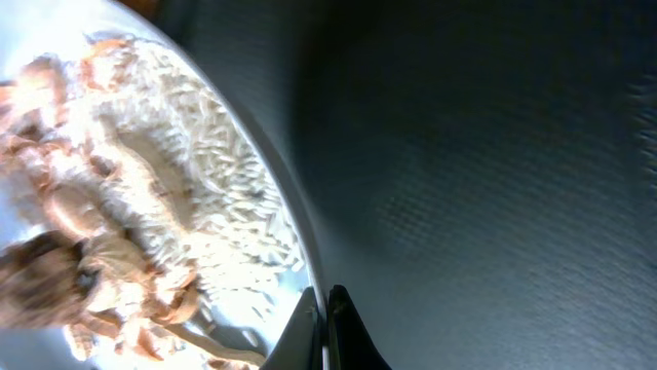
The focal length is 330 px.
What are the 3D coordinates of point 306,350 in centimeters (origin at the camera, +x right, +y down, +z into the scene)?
(-0.4, 3.0, 6.1)

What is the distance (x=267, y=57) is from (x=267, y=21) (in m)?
0.019

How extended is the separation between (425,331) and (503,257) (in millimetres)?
64

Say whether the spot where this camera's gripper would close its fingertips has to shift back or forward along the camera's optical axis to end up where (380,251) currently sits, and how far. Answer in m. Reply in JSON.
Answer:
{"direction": "forward", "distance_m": 0.091}

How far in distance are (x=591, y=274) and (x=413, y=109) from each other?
10.7cm

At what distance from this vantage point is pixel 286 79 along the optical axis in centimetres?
18.6

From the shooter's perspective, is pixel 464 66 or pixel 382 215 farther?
pixel 382 215

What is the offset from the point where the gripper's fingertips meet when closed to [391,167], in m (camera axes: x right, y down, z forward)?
(0.032, -0.043, 0.075)

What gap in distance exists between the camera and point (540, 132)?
0.139 metres

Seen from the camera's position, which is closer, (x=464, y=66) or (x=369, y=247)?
(x=464, y=66)

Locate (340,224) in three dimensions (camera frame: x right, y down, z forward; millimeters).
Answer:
(6, 22, 192)

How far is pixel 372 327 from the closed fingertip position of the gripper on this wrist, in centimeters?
12.4

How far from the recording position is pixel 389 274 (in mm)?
188

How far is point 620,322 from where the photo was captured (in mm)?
144

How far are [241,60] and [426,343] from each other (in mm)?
196

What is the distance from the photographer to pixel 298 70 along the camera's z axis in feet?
0.594

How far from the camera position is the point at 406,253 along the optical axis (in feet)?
0.590

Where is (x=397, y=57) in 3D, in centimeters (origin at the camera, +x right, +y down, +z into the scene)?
(3.2, -6.1, 15.7)

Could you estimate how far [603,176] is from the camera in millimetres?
133

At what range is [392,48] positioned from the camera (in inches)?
6.16

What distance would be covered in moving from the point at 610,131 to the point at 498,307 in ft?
0.308

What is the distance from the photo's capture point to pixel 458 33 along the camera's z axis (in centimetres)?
14.2

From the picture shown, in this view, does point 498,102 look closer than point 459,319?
Yes

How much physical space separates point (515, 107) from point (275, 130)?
124mm

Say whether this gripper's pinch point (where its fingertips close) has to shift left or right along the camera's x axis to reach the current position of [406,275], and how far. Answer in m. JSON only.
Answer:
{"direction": "right", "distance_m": 0.043}
